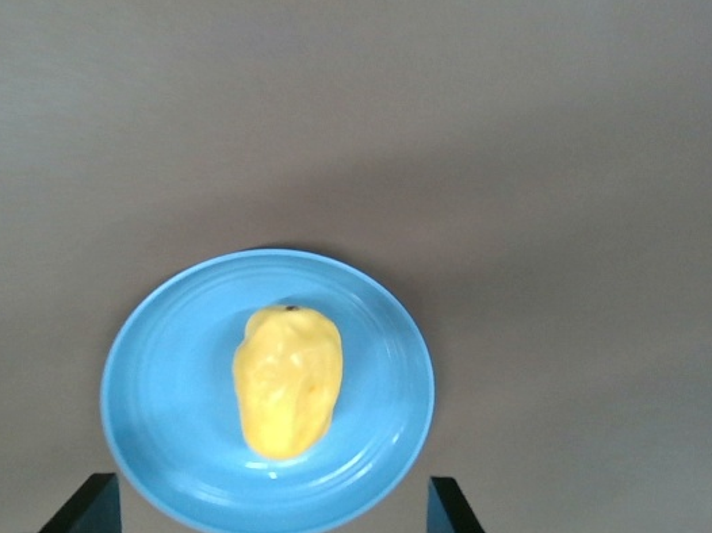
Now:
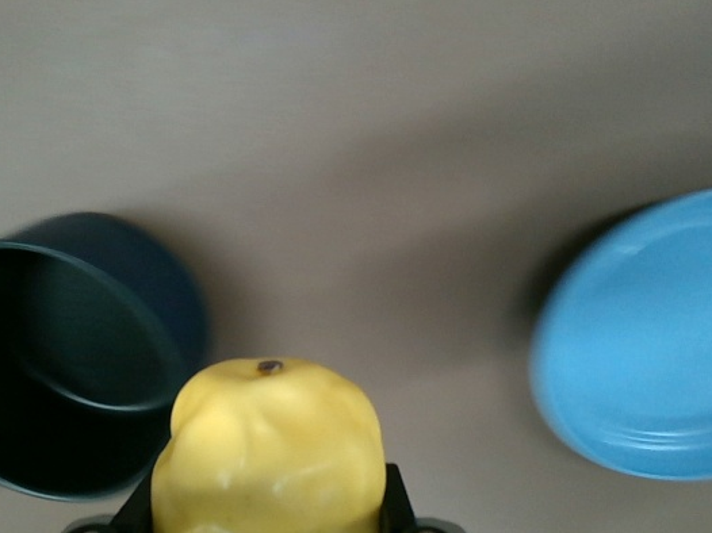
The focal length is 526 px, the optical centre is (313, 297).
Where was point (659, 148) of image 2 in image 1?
[202, 215]
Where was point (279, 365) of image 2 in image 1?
moved
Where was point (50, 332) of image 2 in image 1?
out of view
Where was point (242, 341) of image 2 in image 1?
out of view
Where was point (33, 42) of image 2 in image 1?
out of view
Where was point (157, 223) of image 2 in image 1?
out of view
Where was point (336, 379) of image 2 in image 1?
moved
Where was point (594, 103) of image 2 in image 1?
[129, 167]
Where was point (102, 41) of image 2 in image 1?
out of view
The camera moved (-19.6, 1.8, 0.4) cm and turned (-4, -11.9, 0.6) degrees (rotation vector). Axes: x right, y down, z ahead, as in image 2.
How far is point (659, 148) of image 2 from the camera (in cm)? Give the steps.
Match in image 1: (202, 215)
Lens distortion: small
Corrected for the turn = (202, 215) rotated by (4, 11.9, -0.6) degrees = (311, 180)
Shift in x = 311 − 659 = -348 px
Pixels from centre = 311 − 313 = -2 px
Depth = (focal length × move right − pixels from centre × move ahead) / shift = (526 × (-19.6) − (-2) × 0.4) / (-348) = (-10309.6 − (-0.8)) / (-348) = -10308.8 / (-348) = 29.6 cm
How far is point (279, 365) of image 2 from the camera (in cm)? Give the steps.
Match in image 1: it moved, so can't triangulate
Depth ≈ 13.2 cm
